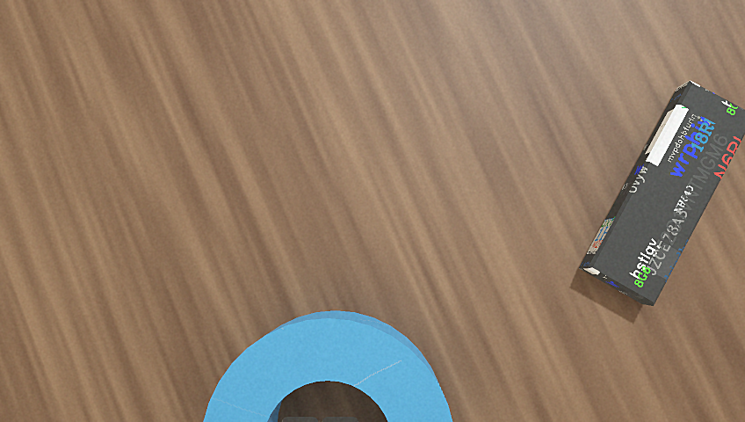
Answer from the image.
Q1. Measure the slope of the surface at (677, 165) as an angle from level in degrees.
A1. 0°

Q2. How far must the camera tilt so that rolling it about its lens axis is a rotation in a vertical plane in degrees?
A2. 85°

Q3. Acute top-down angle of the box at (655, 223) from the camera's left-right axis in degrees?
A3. 60°

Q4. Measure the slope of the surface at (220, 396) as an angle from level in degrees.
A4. 0°

